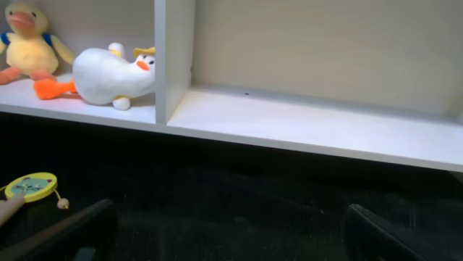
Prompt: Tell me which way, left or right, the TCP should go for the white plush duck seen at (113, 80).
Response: left

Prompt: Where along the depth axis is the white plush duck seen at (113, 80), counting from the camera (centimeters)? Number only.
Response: 30.6

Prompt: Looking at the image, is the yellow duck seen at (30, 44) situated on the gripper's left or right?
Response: left

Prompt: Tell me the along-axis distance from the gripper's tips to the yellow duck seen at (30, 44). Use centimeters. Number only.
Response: 31.2

